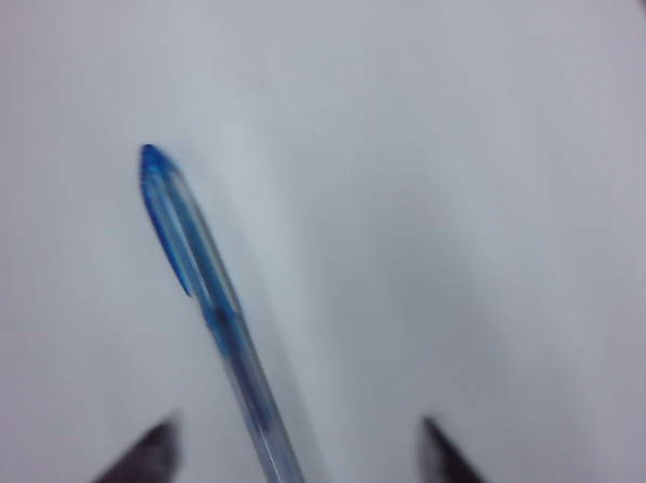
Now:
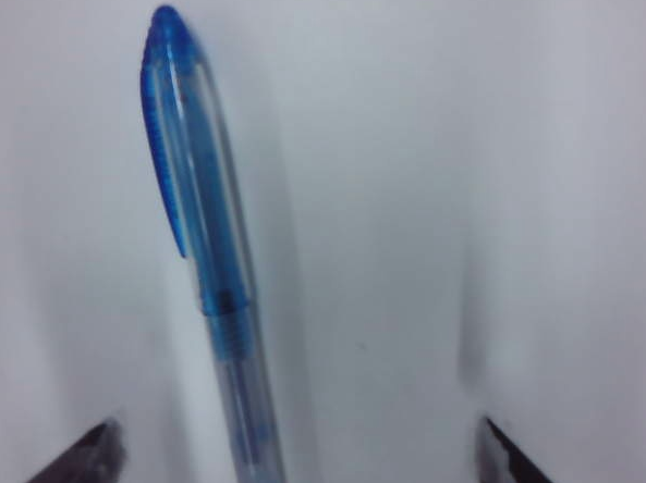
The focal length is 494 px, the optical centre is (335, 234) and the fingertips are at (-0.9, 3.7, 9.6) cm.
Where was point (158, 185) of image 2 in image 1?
[165, 251]
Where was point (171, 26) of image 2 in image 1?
[152, 155]
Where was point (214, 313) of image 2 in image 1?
[214, 326]
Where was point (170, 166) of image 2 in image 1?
[169, 237]
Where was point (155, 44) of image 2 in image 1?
[145, 167]
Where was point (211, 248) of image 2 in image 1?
[204, 284]
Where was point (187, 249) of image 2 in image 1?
[190, 289]
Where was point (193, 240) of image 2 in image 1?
[192, 282]
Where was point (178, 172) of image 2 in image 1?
[174, 239]
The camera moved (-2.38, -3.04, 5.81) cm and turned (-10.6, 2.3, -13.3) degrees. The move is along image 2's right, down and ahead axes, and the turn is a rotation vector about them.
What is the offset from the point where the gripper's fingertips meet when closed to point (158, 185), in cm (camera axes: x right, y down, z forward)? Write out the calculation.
In image 1: (165, 251)
Lens distortion: small
With the camera's turn undone = (165, 251) rotated by (10.6, -2.3, 13.3) degrees = (151, 116)
Parallax in y = 116 - 185 = -69 px
Pixels from centre = 116 - 234 = -118 px
Depth = (focal length * move down - pixels from centre * move ahead) / parallax = (494 * (-3.04) - (-118) * 5.81) / (-69) = (-1501.76 - (-685.58)) / (-69) = -816.18 / (-69) = 11.8 cm
Right of the camera = (x - centre x) * depth / focal length = (158 - 335) * 11.8 / 494 = -4.2 cm
Down from the camera = (y - centre y) * depth / focal length = (185 - 234) * 11.8 / 494 = -1.2 cm
Offset = (right, down, depth) - fingertips = (-4.2, -1.2, 11.8) - (-0.9, 3.7, 9.6) = (-3.3, -4.9, 2.2) cm
Would the fingertips close on that exact spot? no
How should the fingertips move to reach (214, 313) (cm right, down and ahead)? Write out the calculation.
In image 1: (214, 326)
Lens distortion: small
With the camera's turn undone = (214, 326) rotated by (10.6, -2.3, 13.3) degrees = (187, 202)
Parallax in y = 202 - 313 = -111 px
Pixels from centre = 202 - 234 = -32 px
Depth = (focal length * move down - pixels from centre * move ahead) / parallax = (494 * (-3.04) - (-32) * 5.81) / (-111) = (-1501.76 - (-185.92)) / (-111) = -1315.84 / (-111) = 11.9 cm
Right of the camera = (x - centre x) * depth / focal length = (214 - 335) * 11.9 / 494 = -2.9 cm
Down from the camera = (y - centre y) * depth / focal length = (313 - 234) * 11.9 / 494 = 1.9 cm
Offset = (right, down, depth) - fingertips = (-2.9, 1.9, 11.9) - (-0.9, 3.7, 9.6) = (-2.0, -1.8, 2.3) cm
Would the fingertips close on that exact spot? no
